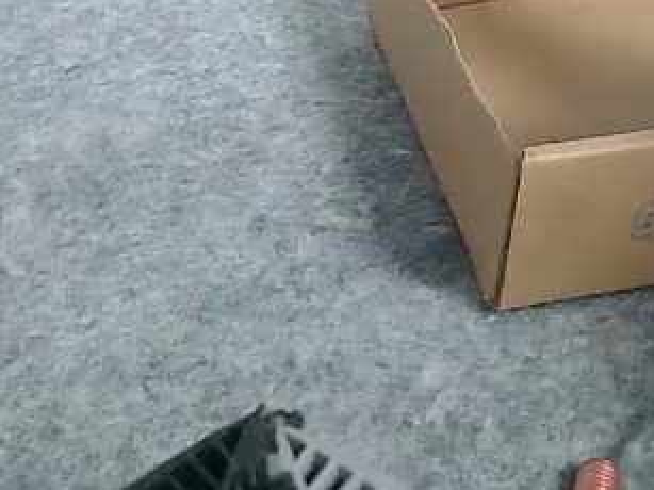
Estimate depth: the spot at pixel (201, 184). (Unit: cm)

around 29 centimeters

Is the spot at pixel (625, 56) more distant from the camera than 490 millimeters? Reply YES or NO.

NO

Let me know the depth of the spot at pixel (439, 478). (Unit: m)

around 0.22 meters

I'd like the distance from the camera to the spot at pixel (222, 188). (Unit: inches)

around 11 inches

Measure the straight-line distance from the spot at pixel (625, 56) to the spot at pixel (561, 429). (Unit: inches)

around 6 inches

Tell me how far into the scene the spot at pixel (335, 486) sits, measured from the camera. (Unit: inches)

around 4 inches

